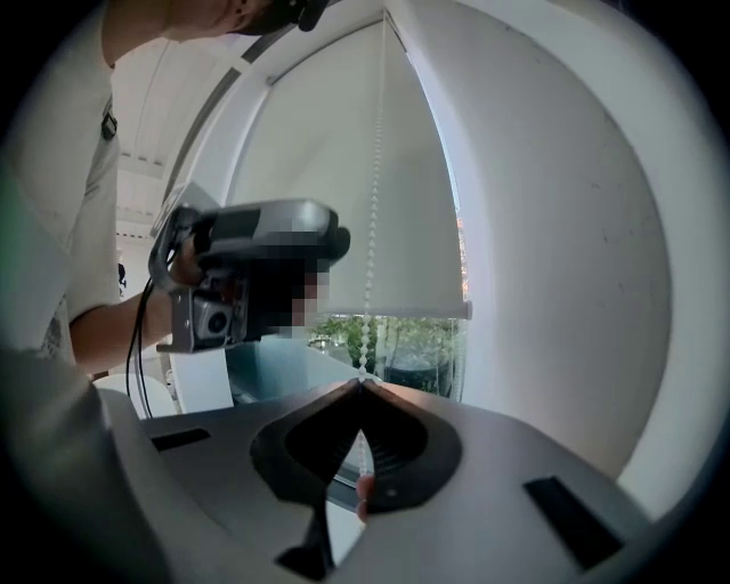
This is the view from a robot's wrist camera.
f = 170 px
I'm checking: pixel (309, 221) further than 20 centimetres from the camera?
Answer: no
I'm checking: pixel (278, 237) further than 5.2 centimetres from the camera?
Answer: yes
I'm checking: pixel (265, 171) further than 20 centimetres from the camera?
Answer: yes
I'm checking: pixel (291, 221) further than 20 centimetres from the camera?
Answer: no
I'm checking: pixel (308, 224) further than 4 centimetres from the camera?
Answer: yes
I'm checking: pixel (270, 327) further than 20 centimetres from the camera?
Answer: no
